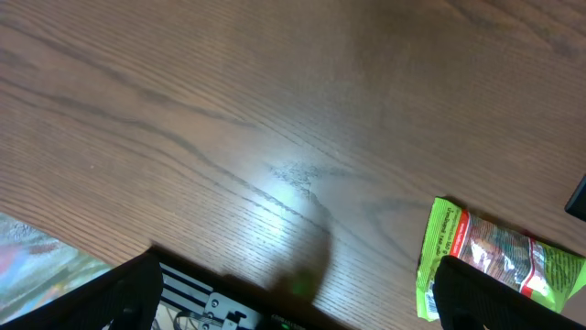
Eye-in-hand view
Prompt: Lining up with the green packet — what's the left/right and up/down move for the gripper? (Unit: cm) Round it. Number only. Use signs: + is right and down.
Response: 24, 15

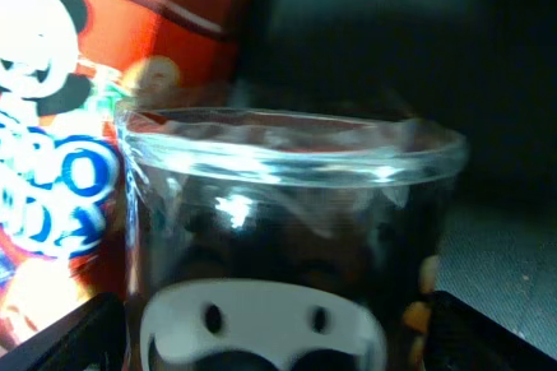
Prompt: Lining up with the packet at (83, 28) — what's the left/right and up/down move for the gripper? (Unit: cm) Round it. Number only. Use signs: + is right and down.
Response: -4, -6

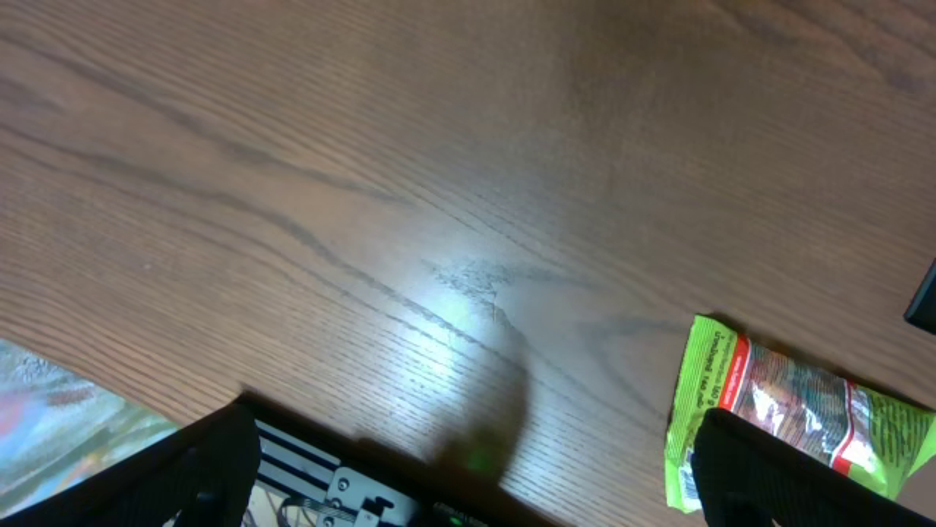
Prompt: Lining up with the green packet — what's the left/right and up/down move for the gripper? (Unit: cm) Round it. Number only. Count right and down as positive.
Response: 24, 15

